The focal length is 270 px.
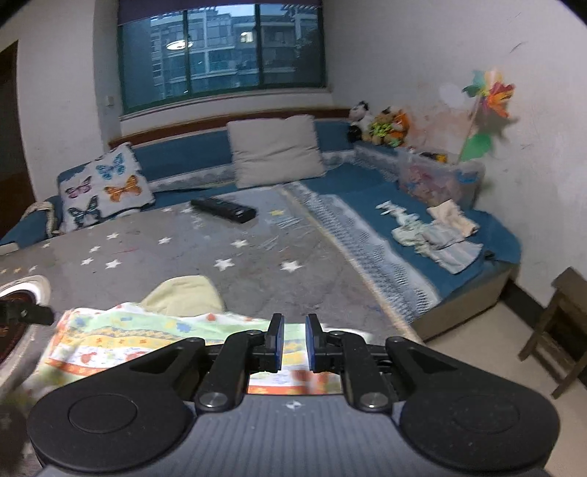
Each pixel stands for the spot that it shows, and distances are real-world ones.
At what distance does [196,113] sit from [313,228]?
2.245m

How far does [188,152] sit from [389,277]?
151.2cm

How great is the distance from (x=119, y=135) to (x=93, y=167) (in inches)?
29.57

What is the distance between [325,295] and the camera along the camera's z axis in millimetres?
289

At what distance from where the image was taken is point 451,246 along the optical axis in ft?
2.874

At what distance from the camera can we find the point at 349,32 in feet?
5.734

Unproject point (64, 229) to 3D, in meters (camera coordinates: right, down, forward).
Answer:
(-1.400, -0.148, 1.224)

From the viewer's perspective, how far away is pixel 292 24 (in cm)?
202.3

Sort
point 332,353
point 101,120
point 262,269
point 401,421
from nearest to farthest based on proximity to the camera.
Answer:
point 401,421 → point 332,353 → point 262,269 → point 101,120

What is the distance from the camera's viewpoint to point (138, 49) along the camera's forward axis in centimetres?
173.8

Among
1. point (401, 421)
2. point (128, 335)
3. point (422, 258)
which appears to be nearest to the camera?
point (401, 421)

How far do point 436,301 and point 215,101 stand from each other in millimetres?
2322

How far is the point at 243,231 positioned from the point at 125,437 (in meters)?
0.404

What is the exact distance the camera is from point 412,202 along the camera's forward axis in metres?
1.241

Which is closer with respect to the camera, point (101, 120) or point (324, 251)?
point (324, 251)

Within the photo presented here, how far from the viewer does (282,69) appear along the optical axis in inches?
89.57

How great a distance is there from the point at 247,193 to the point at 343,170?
1389 mm

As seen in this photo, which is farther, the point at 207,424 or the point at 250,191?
the point at 250,191

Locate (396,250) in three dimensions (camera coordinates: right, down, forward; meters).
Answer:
(0.370, -0.009, 0.932)

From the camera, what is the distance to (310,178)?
1726mm

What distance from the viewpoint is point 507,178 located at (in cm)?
94.5

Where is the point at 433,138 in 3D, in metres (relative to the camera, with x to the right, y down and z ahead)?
(0.834, -0.681, 1.365)

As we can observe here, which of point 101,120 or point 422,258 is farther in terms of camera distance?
point 101,120
